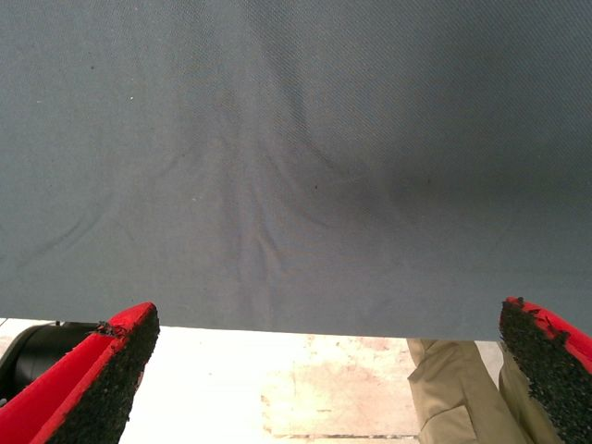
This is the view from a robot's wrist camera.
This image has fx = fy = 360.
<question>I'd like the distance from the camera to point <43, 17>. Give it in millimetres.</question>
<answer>roughly 160 millimetres</answer>
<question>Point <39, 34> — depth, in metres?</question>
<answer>roughly 0.163 metres</answer>
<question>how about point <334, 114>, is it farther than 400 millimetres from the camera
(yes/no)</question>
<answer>no</answer>
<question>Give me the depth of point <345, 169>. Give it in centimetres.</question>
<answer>roughly 19.9 centimetres</answer>
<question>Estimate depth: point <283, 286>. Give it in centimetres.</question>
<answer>roughly 25.0 centimetres</answer>
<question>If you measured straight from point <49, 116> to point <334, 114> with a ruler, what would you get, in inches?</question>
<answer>roughly 5.8 inches</answer>
